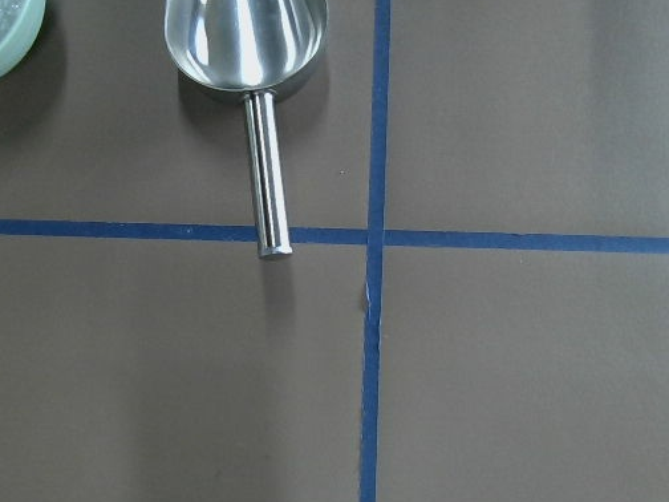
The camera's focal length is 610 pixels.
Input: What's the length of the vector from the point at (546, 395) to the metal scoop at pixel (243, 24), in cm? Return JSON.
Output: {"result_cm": 29.1}
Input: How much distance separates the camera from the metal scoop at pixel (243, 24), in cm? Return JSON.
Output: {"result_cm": 37.3}
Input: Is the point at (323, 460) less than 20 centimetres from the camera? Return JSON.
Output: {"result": false}
